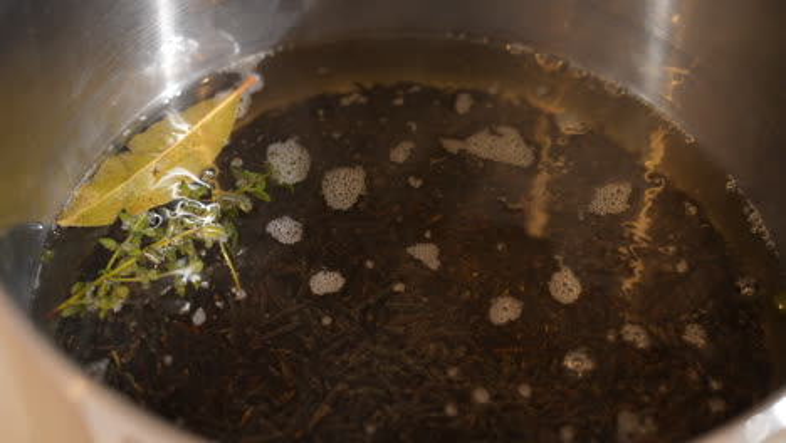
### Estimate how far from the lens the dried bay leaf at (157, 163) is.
The range from the camera to the dried bay leaf at (157, 163) is 31.8cm.

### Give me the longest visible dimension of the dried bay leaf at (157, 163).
From one end to the other, the dried bay leaf at (157, 163) is roughly 6.4cm.

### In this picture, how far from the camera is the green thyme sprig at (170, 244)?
The distance from the camera to the green thyme sprig at (170, 244) is 30.2cm.

